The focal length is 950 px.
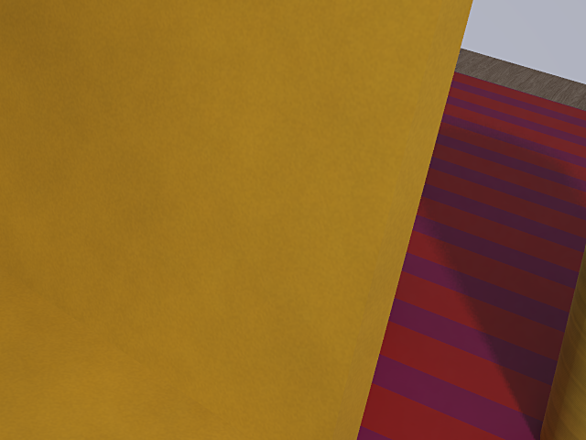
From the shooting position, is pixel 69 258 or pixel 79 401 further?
pixel 69 258

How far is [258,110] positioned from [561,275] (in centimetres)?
17.9

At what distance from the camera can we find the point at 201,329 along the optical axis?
195 mm

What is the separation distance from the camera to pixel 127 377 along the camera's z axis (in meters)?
0.20

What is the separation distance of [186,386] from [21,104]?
0.243 ft

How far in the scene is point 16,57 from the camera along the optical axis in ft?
0.70

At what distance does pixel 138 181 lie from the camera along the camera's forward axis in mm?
197

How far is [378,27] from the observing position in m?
0.15

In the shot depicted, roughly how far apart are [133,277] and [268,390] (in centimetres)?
4.0

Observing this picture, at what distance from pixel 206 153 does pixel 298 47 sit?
0.102 feet

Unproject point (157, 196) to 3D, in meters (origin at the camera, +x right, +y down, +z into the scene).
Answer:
(-0.028, -0.005, 0.194)

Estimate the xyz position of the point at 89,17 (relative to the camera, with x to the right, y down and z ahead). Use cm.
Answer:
(-4.2, -4.1, 19.5)

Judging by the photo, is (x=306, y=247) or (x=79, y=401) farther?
(x=79, y=401)

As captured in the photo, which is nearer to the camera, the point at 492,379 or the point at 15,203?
the point at 15,203

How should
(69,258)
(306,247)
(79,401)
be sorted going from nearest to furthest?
(306,247) < (79,401) < (69,258)

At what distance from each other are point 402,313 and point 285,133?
0.385ft

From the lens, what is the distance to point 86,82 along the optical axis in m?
0.20

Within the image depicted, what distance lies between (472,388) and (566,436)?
0.04 metres

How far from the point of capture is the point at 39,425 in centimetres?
18.5

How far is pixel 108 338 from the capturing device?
0.21 m

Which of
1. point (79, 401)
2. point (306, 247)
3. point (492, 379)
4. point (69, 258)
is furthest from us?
point (492, 379)

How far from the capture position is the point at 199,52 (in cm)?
17.8

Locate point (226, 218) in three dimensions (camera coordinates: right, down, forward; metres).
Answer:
(-0.013, 0.000, 0.184)
